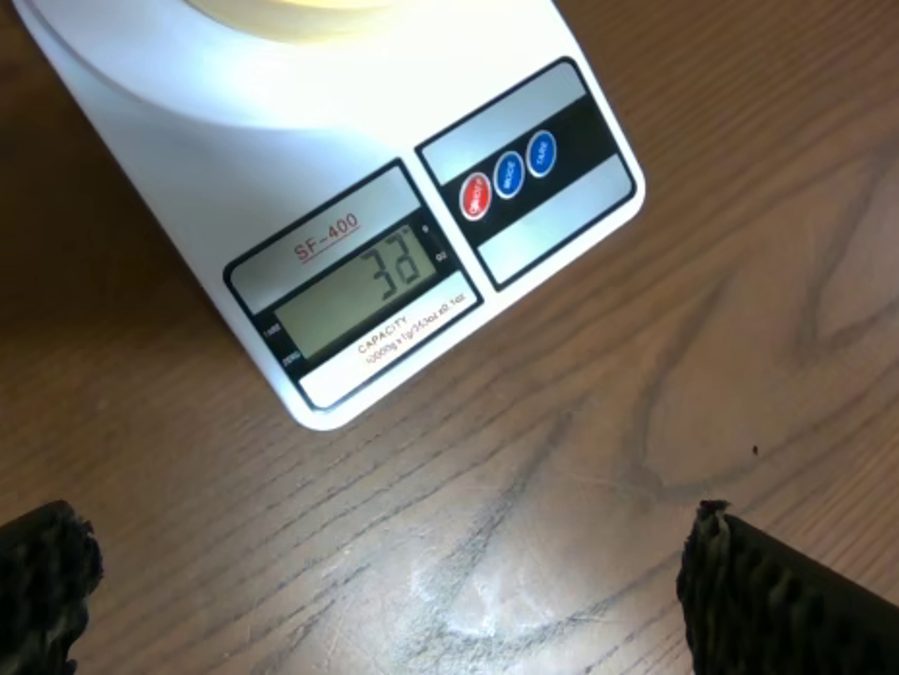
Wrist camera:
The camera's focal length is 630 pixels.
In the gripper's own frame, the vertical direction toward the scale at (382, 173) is up.
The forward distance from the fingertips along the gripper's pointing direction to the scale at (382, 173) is 12.7 centimeters.
